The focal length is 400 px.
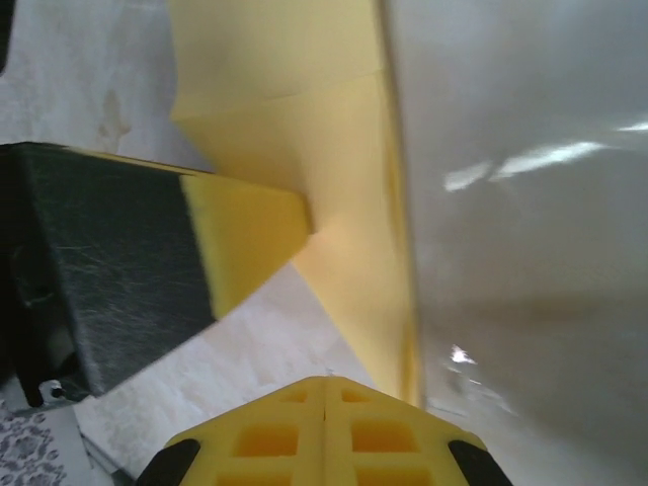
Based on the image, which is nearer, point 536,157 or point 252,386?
point 536,157

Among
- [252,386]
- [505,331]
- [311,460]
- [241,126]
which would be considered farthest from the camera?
[252,386]

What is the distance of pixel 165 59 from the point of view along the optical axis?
0.510ft

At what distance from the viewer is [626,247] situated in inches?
2.66

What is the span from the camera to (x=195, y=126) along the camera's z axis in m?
0.152

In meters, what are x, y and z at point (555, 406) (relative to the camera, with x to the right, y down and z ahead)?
(0.049, 0.033, 0.083)

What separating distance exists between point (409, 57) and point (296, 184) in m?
0.050

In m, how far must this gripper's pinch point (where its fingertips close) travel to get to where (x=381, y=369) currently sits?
0.027

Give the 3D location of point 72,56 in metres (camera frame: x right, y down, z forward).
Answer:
(-0.143, -0.108, 0.223)

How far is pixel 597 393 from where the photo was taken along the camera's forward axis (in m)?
0.076

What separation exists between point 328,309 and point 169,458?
2.84 inches

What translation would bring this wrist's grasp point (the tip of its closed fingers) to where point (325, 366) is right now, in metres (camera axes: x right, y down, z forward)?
(0.000, 0.005, 0.041)

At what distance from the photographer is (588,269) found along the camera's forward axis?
0.072 metres

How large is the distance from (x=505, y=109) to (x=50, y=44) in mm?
283

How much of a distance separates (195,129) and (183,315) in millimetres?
91

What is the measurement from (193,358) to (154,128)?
118mm

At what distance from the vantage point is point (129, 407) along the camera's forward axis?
337mm

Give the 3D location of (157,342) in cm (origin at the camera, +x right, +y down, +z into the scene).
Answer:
(-3.6, 2.1, 8.5)

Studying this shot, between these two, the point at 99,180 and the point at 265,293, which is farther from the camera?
the point at 265,293

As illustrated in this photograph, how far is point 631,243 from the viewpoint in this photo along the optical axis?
0.067 metres

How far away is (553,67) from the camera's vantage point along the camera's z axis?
6.8 cm

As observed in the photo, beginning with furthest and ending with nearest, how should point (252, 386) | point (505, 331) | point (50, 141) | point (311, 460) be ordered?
1. point (50, 141)
2. point (252, 386)
3. point (505, 331)
4. point (311, 460)

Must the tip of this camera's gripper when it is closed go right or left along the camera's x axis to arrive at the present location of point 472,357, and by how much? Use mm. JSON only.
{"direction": "right", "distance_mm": 34}

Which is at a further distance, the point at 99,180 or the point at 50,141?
the point at 50,141

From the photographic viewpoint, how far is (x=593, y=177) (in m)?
0.068

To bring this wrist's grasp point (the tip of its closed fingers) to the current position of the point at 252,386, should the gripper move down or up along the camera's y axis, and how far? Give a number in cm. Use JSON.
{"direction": "down", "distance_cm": 2.5}

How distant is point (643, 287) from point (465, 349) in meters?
0.039
